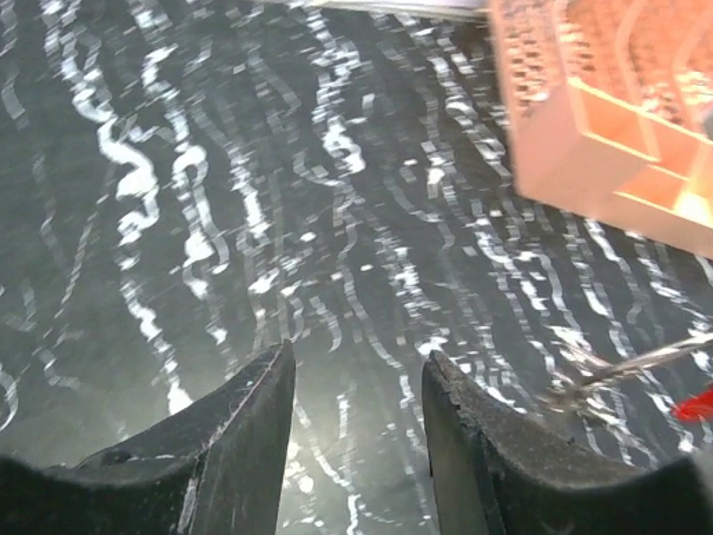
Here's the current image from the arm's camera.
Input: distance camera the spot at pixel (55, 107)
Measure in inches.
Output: ~14.5 inches.
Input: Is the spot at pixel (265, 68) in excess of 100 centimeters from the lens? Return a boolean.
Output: False
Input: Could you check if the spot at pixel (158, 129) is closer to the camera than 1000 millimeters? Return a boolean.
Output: True
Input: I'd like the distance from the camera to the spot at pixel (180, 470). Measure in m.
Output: ~0.064 meters.
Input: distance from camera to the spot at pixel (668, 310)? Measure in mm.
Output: ~522 millimeters.
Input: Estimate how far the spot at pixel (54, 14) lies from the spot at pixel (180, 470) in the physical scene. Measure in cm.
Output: ~45.2 centimeters.
